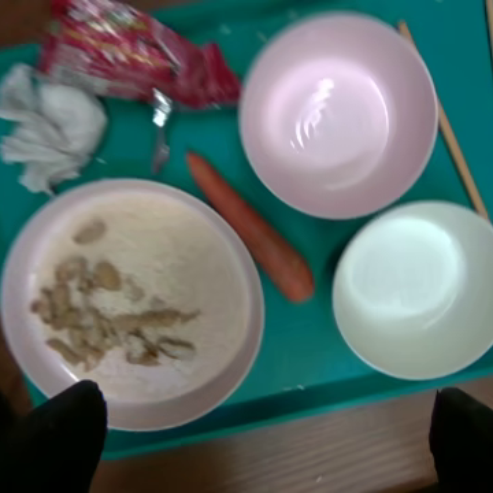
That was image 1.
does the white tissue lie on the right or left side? left
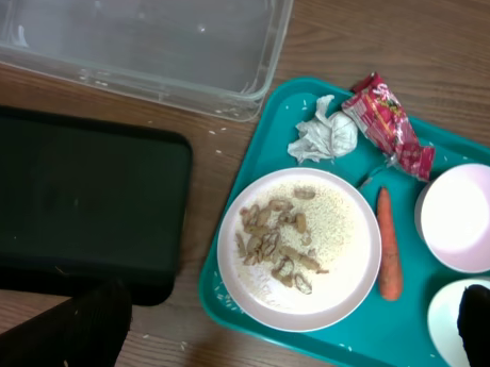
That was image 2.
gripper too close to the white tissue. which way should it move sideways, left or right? left
